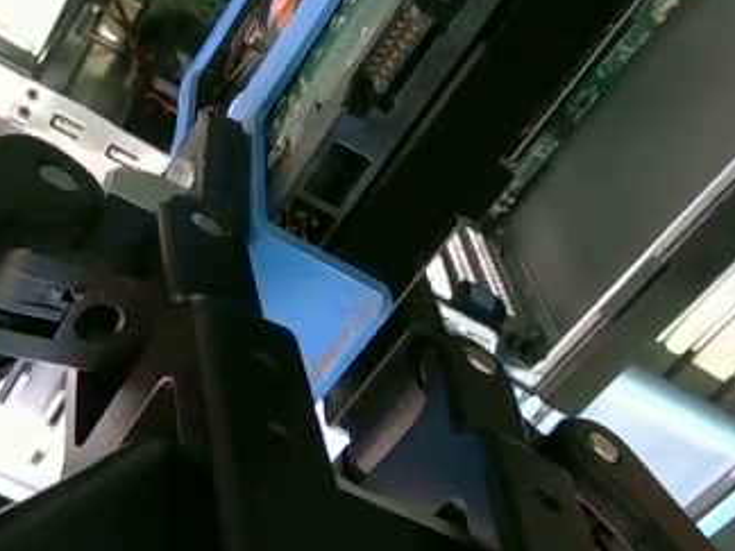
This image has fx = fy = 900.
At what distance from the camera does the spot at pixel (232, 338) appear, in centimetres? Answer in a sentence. The estimated depth of the spot at pixel (232, 338) from the camera is 9.4 cm.
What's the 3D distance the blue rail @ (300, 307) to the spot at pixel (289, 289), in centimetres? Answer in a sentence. distance from the blue rail @ (300, 307) to the spot at pixel (289, 289) is roughly 0.3 cm
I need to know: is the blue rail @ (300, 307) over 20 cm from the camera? nope
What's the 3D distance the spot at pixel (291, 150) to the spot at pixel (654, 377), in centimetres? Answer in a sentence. The actual distance between the spot at pixel (291, 150) and the spot at pixel (654, 377) is close to 46.8 cm.
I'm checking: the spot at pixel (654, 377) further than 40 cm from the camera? yep
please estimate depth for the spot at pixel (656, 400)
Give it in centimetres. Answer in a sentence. In this image, the depth of the spot at pixel (656, 400) is roughly 57.1 cm.
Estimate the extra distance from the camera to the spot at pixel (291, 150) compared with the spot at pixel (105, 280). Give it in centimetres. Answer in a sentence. The extra depth of the spot at pixel (291, 150) over the spot at pixel (105, 280) is 4.0 cm.
